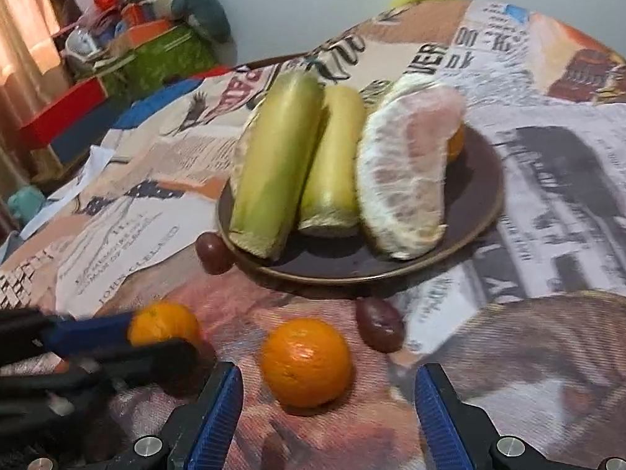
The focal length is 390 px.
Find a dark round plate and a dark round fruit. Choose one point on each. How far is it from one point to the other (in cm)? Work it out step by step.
Dark round plate: at (473, 185), depth ~ 22.3 cm
Dark round fruit: at (380, 322), depth ~ 17.0 cm
Gap across the image ~ 10.3 cm
Depth gap = 22.3 - 17.0 = 5.3 cm
Distance = sqrt(gap across the image**2 + depth gap**2) = sqrt(10.3**2 + 5.3**2) = 11.6 cm
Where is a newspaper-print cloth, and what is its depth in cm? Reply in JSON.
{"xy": [625, 314], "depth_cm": 15.0}
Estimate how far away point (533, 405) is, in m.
0.134
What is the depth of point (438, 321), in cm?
17.3
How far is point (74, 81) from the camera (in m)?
1.384
